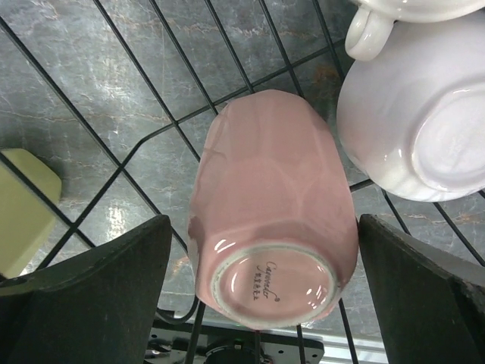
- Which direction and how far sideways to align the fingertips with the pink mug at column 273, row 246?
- Right: 0.3 cm.
